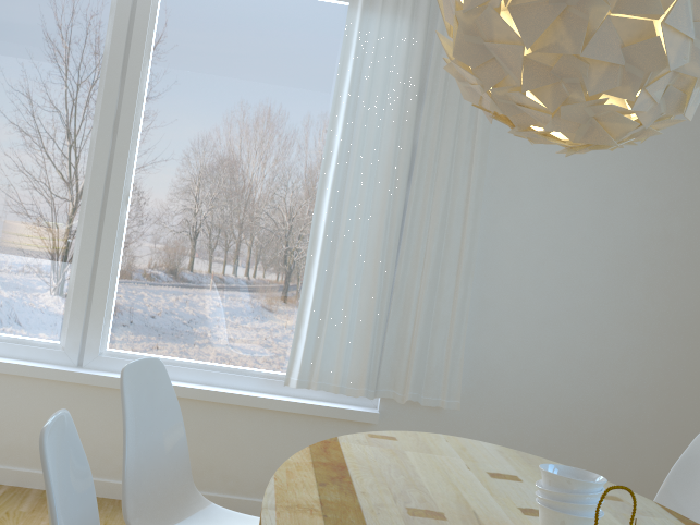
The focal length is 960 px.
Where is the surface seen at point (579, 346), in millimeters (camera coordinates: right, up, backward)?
(1056, -386, -4482)

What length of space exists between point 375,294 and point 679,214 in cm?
148

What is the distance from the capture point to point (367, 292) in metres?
4.27

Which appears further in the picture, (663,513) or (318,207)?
(318,207)

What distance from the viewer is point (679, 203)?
4490 millimetres

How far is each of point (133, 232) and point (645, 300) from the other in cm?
237

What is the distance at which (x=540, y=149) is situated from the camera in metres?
4.42

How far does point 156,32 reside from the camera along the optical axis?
4.32 m

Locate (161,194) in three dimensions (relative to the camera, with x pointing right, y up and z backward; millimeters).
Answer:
(-859, 311, -4366)

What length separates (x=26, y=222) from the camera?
14.2ft

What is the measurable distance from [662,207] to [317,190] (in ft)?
5.26

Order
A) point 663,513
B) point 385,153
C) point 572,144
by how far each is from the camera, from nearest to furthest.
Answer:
point 572,144, point 663,513, point 385,153

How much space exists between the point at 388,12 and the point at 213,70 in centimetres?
83

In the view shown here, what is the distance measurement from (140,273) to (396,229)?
1.18 meters

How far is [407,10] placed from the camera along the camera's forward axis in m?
4.26

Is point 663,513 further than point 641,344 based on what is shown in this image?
No

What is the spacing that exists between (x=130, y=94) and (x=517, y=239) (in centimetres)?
188

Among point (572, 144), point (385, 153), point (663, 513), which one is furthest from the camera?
point (385, 153)

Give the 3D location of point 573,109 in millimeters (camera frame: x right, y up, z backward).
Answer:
(441, 303, -1904)

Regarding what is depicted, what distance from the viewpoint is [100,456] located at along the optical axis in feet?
14.1

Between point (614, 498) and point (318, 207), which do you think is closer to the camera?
point (614, 498)

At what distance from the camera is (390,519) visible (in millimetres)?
2183

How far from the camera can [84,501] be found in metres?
2.07
